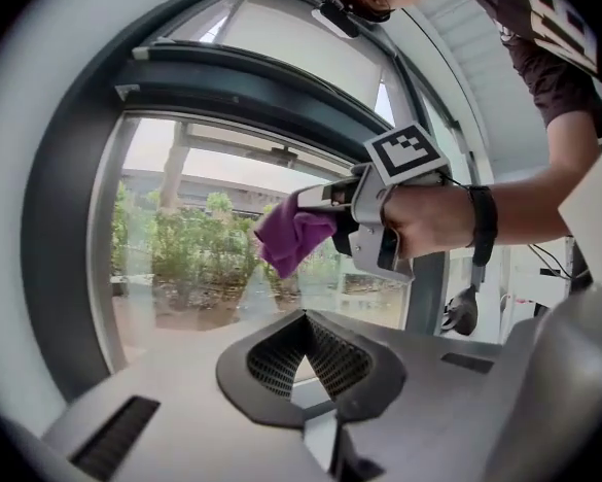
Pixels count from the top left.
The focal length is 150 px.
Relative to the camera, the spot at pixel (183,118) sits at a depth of 216 mm.
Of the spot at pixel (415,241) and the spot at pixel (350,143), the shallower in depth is the spot at pixel (415,241).
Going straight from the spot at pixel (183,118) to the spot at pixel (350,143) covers 353 mm.
